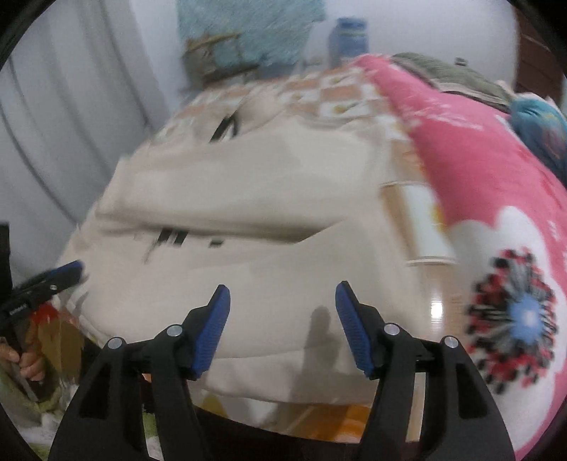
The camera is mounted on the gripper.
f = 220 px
Input: Depth of the wooden chair from the viewer (mm)? Answer in a sentence.
Output: From the look of it, the wooden chair is 1490 mm from the camera.
